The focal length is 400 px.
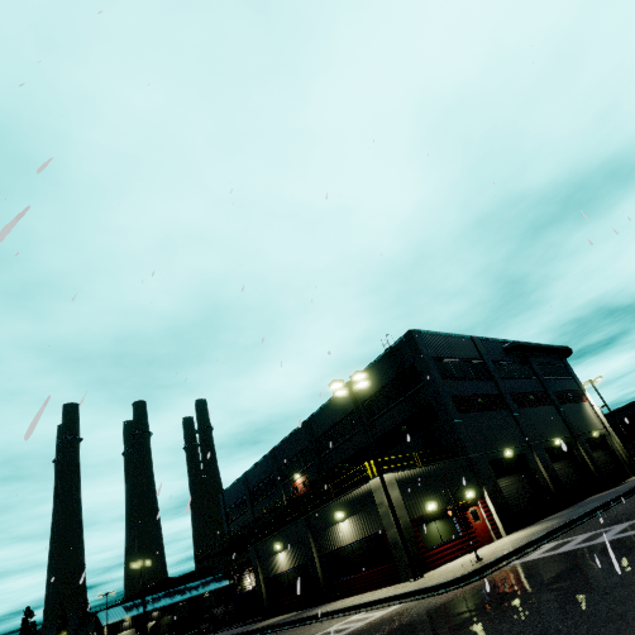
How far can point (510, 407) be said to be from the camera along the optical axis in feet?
102

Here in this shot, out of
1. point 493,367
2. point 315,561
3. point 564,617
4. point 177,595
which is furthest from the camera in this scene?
point 177,595

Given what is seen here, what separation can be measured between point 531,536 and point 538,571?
25.8ft

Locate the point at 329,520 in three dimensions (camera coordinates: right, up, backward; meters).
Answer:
(0.80, -12.50, -23.92)

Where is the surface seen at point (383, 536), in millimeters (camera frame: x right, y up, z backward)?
(3518, -11614, -20332)

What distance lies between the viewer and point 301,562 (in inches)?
1018

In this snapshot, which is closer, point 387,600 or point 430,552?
point 387,600

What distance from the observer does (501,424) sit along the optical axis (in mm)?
29533

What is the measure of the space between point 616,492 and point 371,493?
17043 millimetres

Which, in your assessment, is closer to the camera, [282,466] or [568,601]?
[568,601]

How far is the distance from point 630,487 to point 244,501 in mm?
41374

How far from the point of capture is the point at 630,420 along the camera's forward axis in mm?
67039

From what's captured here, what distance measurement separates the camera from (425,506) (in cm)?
2111

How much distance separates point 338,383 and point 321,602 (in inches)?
535

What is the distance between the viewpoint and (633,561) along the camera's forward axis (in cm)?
799

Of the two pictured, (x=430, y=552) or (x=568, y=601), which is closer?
(x=568, y=601)

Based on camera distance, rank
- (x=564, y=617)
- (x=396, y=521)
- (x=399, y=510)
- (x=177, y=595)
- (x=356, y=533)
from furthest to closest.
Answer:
(x=177, y=595), (x=356, y=533), (x=399, y=510), (x=396, y=521), (x=564, y=617)

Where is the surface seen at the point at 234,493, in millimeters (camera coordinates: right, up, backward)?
(-10658, -23584, -52907)

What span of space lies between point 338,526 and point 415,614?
1259 cm

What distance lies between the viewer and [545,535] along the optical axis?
1640 cm

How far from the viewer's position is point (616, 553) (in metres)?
9.24

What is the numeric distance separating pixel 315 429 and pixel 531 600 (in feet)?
106

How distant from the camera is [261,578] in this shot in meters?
29.5
